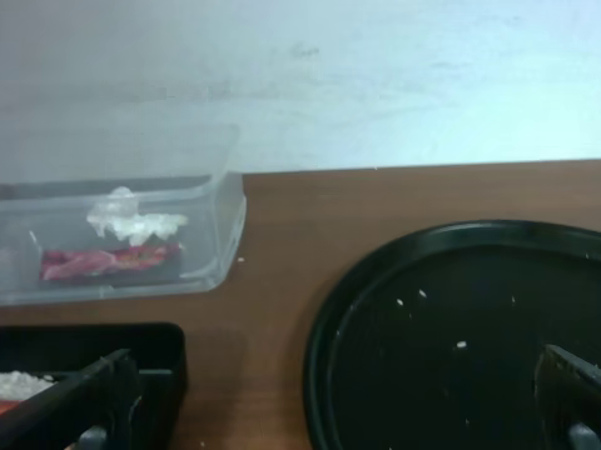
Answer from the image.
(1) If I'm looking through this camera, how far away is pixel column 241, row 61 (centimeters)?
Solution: 55.3 cm, roughly.
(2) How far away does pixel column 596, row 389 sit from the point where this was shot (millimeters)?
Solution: Approximately 68 mm.
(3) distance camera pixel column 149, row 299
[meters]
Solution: 0.394 m, roughly.
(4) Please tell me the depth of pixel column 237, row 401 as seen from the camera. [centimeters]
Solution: Its depth is about 28.7 cm.
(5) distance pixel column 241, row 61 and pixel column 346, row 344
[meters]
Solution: Around 0.408 m, point to point.
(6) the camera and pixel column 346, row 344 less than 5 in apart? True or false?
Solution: false
